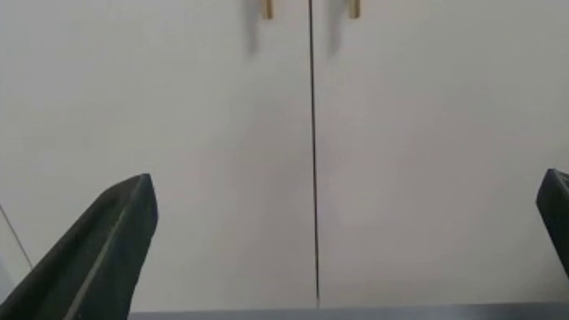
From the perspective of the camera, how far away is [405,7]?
1.737 feet

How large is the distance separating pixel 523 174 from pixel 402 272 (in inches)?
8.86

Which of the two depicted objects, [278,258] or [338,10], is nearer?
[338,10]

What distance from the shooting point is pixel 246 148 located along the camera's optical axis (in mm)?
637

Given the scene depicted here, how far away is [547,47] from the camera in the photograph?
54.7 centimetres

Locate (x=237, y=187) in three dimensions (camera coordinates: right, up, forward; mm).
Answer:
(-60, -35, 670)

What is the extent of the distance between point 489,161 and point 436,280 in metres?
0.225

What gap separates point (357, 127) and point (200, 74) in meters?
0.186

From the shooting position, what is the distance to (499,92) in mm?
580

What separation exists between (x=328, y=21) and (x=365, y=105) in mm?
105

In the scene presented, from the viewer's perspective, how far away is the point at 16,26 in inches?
21.99

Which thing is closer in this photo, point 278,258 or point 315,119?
point 315,119

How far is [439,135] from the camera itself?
61.7cm

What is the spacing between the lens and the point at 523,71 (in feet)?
1.848

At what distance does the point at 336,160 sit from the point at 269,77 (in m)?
0.134

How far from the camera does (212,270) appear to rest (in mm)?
763

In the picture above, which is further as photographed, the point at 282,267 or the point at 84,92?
the point at 282,267

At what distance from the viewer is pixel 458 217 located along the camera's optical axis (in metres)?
0.691

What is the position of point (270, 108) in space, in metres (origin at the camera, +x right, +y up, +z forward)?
(-0.015, 0.057, 0.603)

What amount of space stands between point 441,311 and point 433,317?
0.021 metres

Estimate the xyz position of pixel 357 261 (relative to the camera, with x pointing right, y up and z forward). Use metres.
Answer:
(0.106, -0.147, 0.746)
